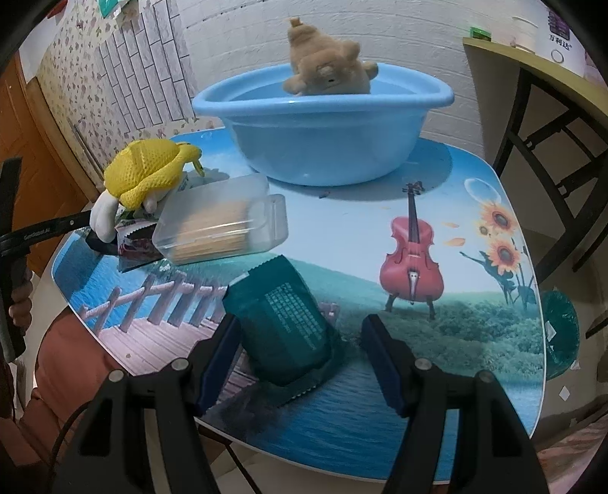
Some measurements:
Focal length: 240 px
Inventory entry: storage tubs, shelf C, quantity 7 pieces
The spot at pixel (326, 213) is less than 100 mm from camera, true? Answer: no
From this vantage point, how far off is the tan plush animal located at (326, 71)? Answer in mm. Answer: 97
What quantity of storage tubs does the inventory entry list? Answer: 7 pieces
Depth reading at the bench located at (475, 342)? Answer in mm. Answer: 108
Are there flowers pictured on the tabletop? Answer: Yes, orange flowers are printed near its right edge.
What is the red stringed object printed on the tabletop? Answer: It is a picture of a violin or cello.
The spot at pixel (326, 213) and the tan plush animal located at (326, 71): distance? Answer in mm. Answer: 112
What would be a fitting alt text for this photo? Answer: A gripper reaches over a picture-printed table holding a basin, soft toys, a plastic box and a packet.
